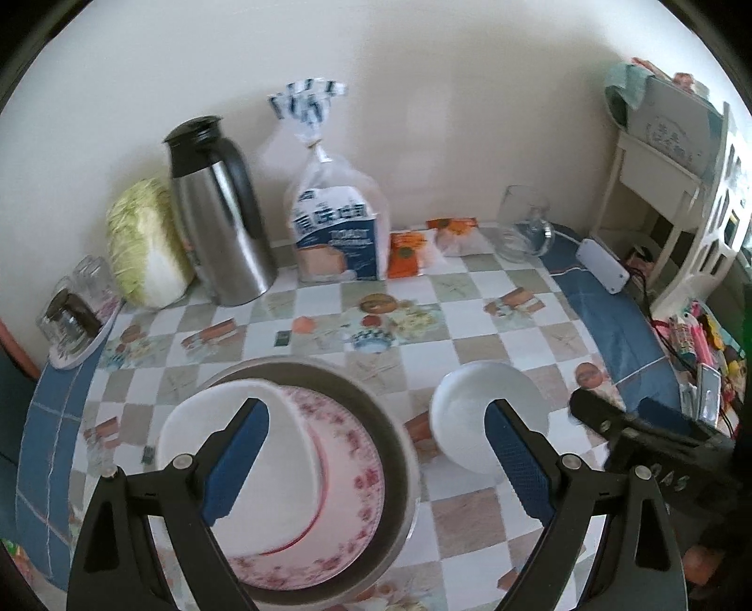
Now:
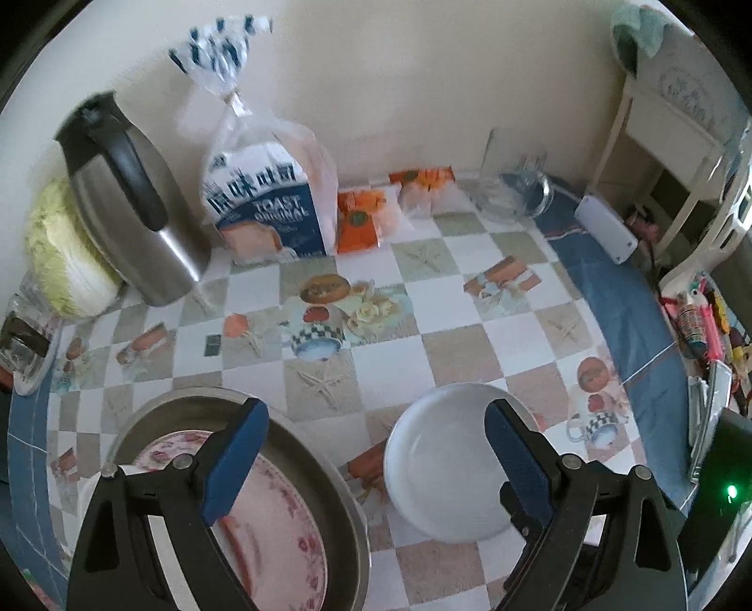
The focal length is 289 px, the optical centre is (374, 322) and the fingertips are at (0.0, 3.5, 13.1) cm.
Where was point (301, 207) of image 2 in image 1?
[366, 238]
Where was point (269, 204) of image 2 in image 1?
[341, 232]
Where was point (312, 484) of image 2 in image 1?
[376, 427]
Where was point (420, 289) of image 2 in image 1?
[451, 308]
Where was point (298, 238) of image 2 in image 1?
[359, 262]
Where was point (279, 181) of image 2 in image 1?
[353, 215]
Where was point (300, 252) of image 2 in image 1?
[359, 275]
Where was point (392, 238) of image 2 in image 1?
[429, 270]
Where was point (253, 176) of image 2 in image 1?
[335, 209]
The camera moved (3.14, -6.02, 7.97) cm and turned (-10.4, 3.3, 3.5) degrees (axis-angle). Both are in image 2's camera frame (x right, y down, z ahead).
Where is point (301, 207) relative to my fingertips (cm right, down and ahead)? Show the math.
Same point in image 1: (366, 238)
Lens distortion: too large to triangulate
Depth by eye ≈ 25.3 cm
Right of the camera ≈ -7.0 cm
Down from the camera ≈ -10.9 cm
Offset = (right, down, depth) - fingertips = (-7.0, -10.9, 25.3) - (0.0, 3.5, 13.1) = (-7.0, -14.4, 12.2) cm
Between the fingers? no
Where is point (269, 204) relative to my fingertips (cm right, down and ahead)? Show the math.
Same point in image 1: (341, 232)
Lens distortion: too large to triangulate
Depth by eye ≈ 24.4 cm
Right of the camera ≈ -10.0 cm
Down from the camera ≈ -11.2 cm
Offset = (right, down, depth) - fingertips = (-10.0, -11.2, 24.4) - (0.0, 3.5, 13.1) = (-10.0, -14.7, 11.3) cm
Between the fingers? no
